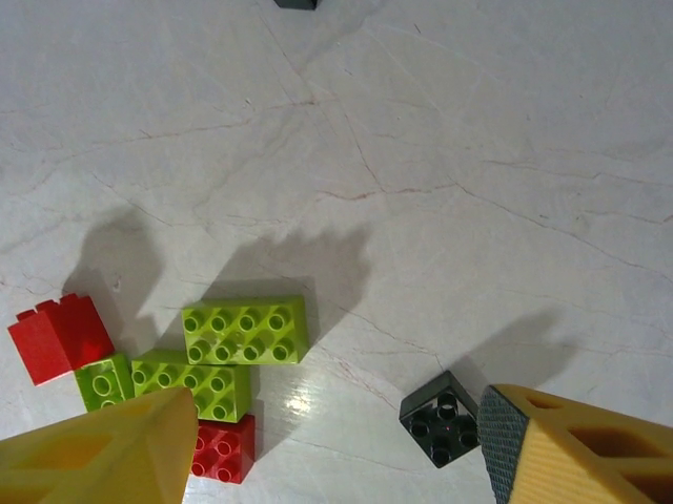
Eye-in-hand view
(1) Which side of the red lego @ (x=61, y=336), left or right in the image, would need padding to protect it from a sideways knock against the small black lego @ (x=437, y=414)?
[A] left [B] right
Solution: B
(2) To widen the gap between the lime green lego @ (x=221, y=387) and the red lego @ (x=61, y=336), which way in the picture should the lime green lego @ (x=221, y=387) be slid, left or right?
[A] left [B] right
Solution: B
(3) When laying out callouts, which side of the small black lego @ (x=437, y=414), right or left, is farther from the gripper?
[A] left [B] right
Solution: B
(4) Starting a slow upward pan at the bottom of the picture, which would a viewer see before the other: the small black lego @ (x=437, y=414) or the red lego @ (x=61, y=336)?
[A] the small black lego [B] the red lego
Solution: A
